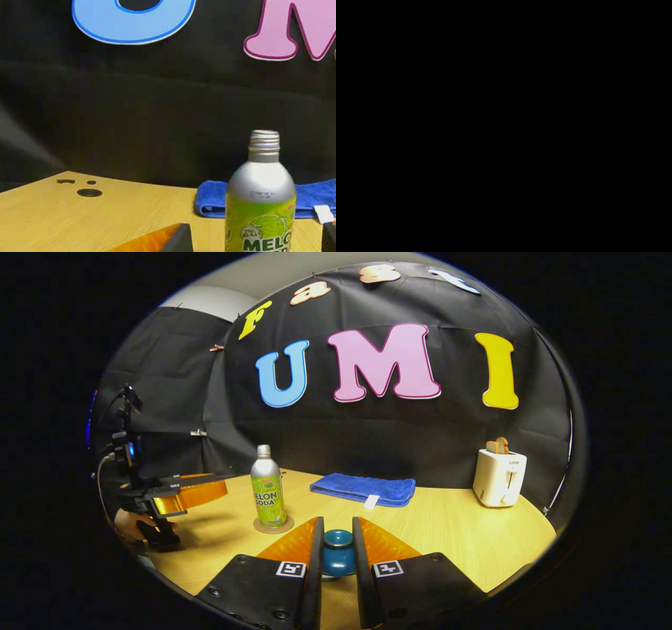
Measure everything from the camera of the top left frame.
What distance is there between the surface at (254, 198) and the surface at (104, 10), in inches? Just the number.
=> 18.0
Which object, the surface at (104, 10) or the surface at (254, 222), has more distance to the camera?
=> surface at (104, 10)
Measure the straight-line distance from the surface at (174, 216) to the surface at (304, 145). (Unit: inches) Just the number.
=> 11.1
Is the surface at (174, 216) less than 20 in from the camera? Answer yes or no.
=> Yes.
